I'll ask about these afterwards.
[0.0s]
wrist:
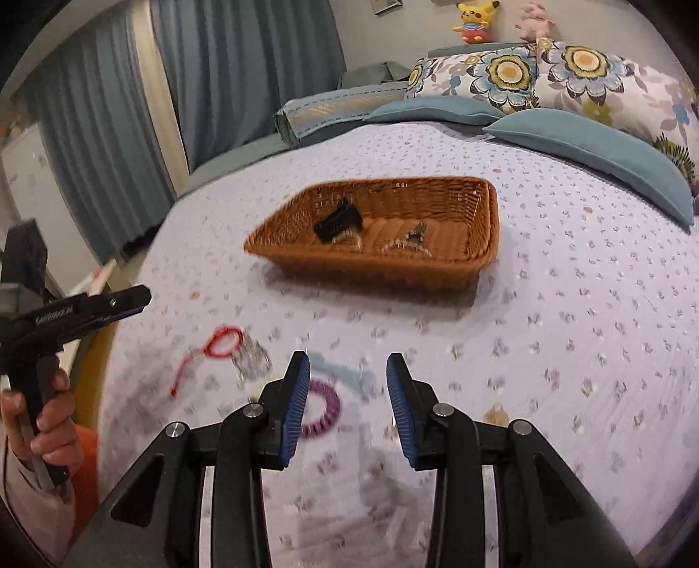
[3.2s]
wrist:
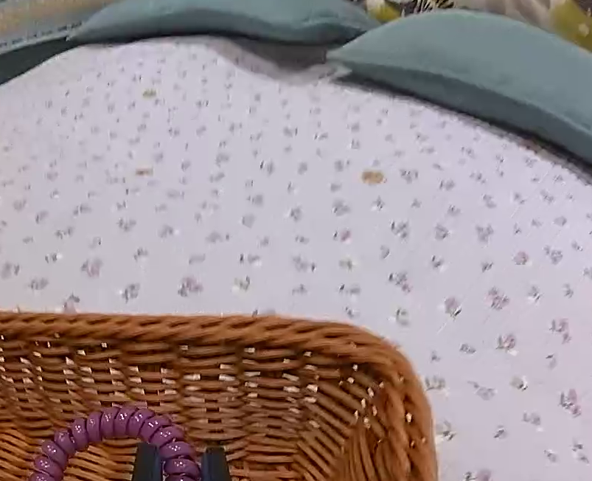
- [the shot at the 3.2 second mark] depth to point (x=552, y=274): 12 inches
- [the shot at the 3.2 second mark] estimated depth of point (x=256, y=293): 11 inches
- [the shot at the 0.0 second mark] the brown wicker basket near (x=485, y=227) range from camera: 9 inches
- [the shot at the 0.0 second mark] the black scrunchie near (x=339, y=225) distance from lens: 12 inches
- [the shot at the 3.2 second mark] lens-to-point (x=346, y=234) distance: 13 inches
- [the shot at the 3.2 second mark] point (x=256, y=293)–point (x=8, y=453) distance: 7 inches
